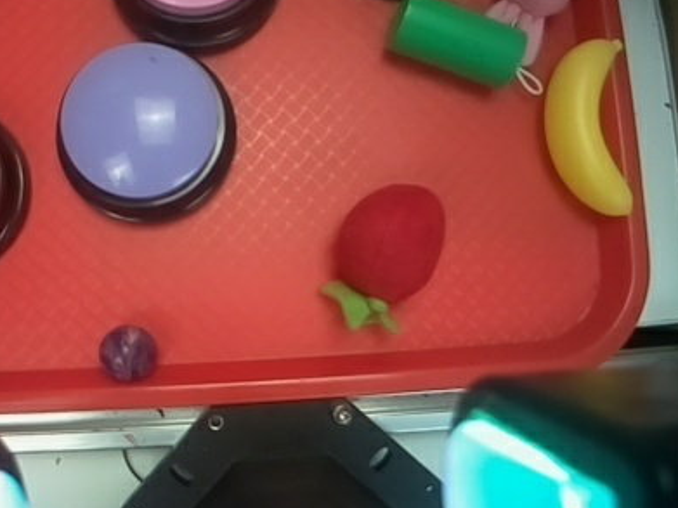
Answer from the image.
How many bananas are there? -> One
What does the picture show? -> A red tray seen from above holds large round push buttons, a toy banana, a red plush fruit with green leaves, a green cylinder, a pink toy and a small purple ball.
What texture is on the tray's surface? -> A crisscross lattice pattern
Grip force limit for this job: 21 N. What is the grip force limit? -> 21 N
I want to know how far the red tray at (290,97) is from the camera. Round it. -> The red tray at (290,97) sits about 29 centimetres away.
